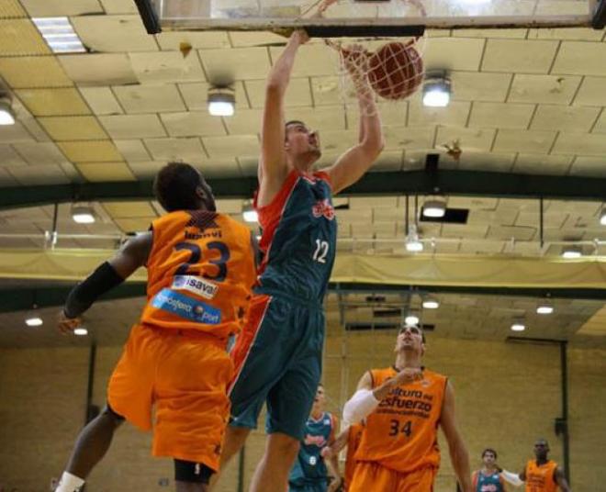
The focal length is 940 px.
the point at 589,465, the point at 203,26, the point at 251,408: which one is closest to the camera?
the point at 251,408

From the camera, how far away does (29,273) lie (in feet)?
47.6

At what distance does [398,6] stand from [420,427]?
2.81 metres

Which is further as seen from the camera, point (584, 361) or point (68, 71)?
point (584, 361)

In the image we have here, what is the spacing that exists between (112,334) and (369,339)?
6864mm

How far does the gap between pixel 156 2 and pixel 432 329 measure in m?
20.4

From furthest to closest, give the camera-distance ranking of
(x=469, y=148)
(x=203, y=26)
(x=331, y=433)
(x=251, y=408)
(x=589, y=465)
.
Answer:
1. (x=589, y=465)
2. (x=469, y=148)
3. (x=331, y=433)
4. (x=203, y=26)
5. (x=251, y=408)

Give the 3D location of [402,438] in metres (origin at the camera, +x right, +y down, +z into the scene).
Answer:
(0.67, 1.29, 6.31)

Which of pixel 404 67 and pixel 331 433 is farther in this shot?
pixel 331 433

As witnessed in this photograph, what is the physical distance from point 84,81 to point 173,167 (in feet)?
27.9

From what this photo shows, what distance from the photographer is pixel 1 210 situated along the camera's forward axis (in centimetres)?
1622

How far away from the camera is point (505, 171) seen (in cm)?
1505

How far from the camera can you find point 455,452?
620 centimetres

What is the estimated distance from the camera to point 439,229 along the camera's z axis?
1745 cm

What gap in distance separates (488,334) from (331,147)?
12254 mm

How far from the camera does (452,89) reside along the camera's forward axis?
1204 centimetres

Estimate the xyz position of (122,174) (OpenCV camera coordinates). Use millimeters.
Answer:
(-2976, -1174, 15477)

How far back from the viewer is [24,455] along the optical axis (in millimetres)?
26188

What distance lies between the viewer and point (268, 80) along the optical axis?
4379 millimetres

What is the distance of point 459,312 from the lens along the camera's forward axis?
22.6m

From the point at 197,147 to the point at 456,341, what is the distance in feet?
44.2

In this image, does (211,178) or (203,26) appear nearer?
(203,26)

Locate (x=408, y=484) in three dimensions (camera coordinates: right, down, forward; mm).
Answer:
(686, 1554, 6121)
